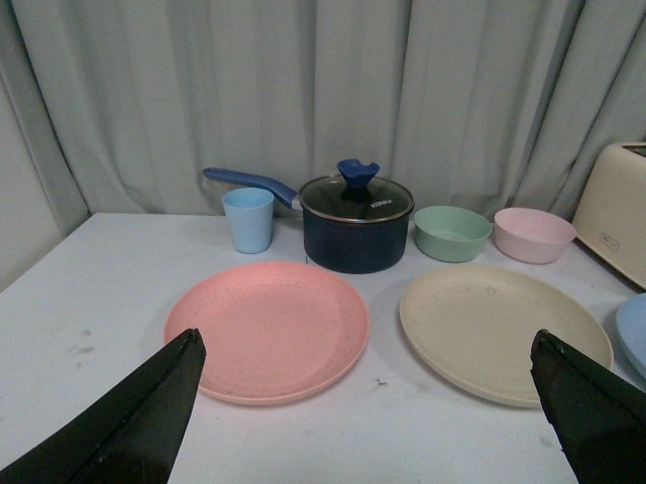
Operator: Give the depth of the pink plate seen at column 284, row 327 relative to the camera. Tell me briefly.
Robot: Around 481 millimetres.
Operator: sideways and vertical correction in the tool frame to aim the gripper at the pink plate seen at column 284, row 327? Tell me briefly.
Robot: Shift 54 millimetres to the left and 253 millimetres down.
